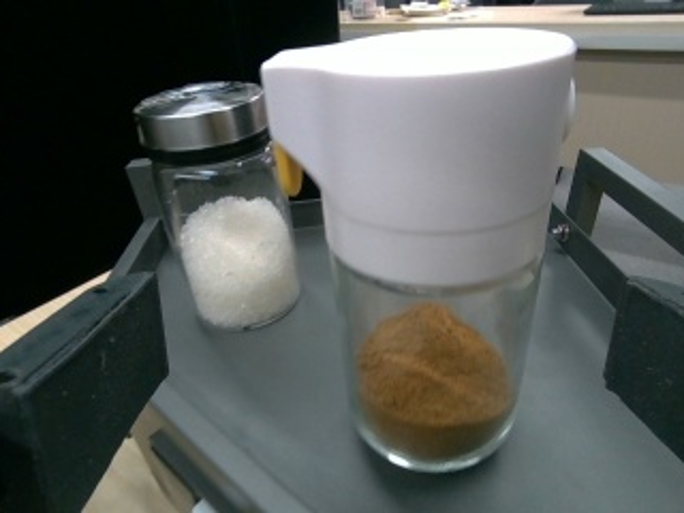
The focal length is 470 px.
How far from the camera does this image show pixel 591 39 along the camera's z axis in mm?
1369

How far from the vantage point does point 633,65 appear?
1343mm

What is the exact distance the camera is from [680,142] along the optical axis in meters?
1.350

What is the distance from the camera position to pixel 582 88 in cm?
145.6

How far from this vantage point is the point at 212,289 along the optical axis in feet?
0.808

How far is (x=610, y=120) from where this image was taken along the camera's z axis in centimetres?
144.4
